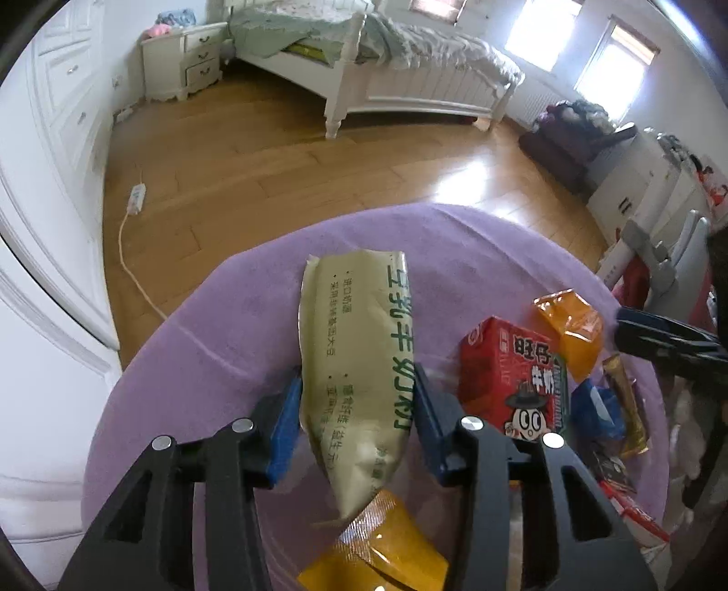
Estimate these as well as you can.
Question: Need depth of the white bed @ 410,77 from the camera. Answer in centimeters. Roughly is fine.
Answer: Depth: 125 centimeters.

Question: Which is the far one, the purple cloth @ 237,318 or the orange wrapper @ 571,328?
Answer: The orange wrapper is the more distant one.

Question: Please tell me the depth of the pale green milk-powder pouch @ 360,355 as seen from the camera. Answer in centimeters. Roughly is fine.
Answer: Close to 11 centimeters.

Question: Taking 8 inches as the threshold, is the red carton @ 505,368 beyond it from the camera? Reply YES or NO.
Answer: NO

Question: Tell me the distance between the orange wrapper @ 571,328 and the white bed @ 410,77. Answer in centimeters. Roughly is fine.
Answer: Just about 176 centimeters.

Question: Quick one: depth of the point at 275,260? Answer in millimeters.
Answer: 150 millimeters, roughly.

